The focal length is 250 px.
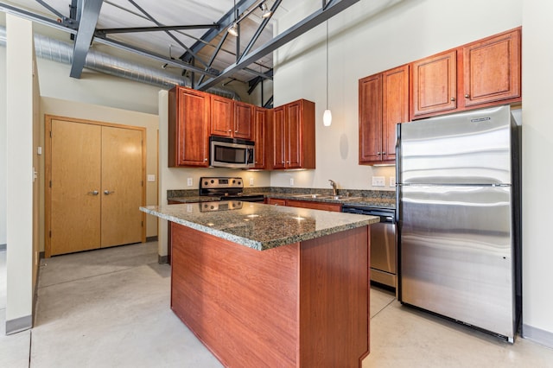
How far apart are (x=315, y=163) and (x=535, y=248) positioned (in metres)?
2.75

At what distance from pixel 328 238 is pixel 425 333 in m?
1.48

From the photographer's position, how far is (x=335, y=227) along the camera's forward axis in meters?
1.22

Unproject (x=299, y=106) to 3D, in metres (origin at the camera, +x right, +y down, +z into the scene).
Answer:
(0.37, -1.25, 4.09)

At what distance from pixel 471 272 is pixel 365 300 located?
109 cm

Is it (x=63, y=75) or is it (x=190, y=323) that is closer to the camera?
(x=190, y=323)

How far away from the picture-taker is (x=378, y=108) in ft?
9.85

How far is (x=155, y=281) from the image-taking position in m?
3.05

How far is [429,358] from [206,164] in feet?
11.1

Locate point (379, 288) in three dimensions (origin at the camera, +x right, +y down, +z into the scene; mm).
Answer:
(1164, 1174, 2861)

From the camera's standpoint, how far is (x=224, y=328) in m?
1.62

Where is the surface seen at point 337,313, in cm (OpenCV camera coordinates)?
(32, 68, 134)

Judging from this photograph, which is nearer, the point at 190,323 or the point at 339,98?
the point at 190,323

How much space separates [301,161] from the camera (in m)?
4.04

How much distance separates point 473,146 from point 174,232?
2594 mm

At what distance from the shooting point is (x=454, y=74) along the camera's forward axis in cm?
241

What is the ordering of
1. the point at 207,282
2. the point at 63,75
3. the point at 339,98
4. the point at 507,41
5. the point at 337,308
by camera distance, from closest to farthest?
1. the point at 337,308
2. the point at 207,282
3. the point at 507,41
4. the point at 339,98
5. the point at 63,75

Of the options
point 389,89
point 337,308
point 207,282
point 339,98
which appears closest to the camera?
point 337,308

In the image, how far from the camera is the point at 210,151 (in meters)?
3.94

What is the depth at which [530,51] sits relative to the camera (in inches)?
76.1

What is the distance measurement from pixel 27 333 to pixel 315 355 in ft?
7.58

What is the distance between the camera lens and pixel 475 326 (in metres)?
2.00

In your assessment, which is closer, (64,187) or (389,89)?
(389,89)
